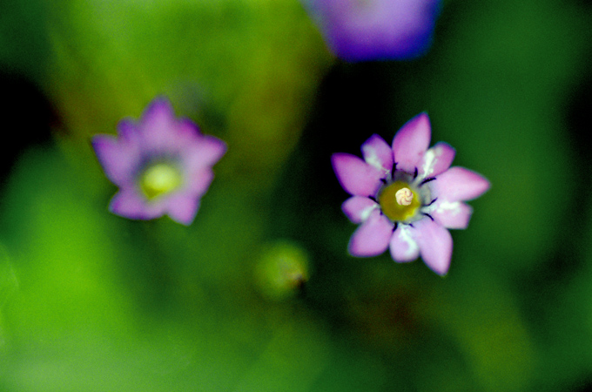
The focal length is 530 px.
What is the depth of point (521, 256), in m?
0.063
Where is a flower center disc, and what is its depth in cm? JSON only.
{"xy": [160, 179], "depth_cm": 6.3}
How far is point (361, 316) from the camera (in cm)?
6.6
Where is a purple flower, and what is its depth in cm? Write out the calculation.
Location: (407, 195)
Opposite edges: (369, 139), (449, 265)
Size in the image = √((449 - 369)² + (265 - 139)²) = 149 px
Physical size ≈ 1.4 cm
Depth = focal length × physical size / size in the image = 530 × 1.4 / 149 = 5.0 cm
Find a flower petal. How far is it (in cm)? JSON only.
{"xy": [412, 142], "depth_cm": 4.9}
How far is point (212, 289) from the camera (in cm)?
6.5
